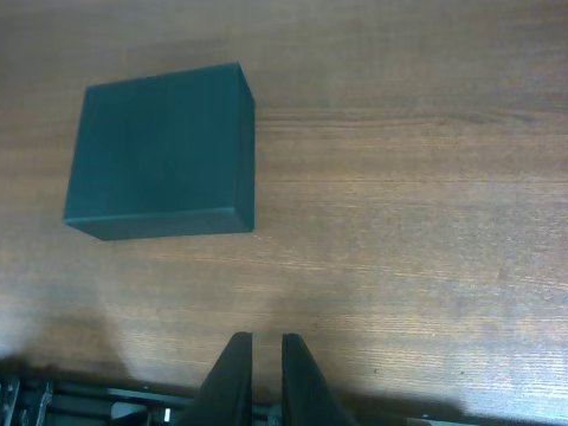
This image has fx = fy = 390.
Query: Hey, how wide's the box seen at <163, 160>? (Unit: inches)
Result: 8.5 inches
